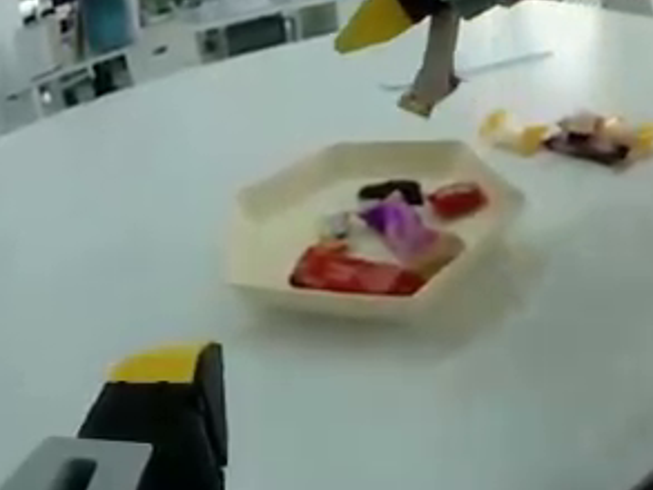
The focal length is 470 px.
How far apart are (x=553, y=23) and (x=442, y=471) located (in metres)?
0.999

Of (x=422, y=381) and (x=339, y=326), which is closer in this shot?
(x=422, y=381)

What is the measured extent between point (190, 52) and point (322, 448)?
7.839 feet

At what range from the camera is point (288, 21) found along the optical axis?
10.407 feet

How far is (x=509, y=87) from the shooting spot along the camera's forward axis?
0.561m

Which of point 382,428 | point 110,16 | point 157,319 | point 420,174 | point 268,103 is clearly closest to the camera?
point 382,428

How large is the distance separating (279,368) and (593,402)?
16.4cm

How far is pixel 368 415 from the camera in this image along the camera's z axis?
8.74 inches

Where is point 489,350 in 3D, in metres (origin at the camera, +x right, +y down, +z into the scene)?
(0.081, 0.057, 0.233)

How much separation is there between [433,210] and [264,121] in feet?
1.201

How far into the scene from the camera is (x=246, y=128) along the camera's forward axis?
2.019ft

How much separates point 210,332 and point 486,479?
18.8 cm

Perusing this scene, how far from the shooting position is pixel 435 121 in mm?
508

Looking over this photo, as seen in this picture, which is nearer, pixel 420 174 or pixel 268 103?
pixel 420 174

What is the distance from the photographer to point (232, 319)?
0.305 m

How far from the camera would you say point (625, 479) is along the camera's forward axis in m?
0.150

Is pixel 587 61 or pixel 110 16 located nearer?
pixel 587 61

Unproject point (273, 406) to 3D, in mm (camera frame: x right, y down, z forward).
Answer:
(-33, 85, 240)

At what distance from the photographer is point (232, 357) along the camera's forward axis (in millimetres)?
277

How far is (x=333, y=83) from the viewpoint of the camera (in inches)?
28.47

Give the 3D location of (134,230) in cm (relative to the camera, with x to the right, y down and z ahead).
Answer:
(-19.0, -0.5, 43.7)

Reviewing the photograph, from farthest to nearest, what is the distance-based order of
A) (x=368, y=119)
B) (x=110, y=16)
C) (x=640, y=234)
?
(x=110, y=16) > (x=368, y=119) > (x=640, y=234)

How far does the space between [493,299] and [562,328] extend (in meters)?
0.046
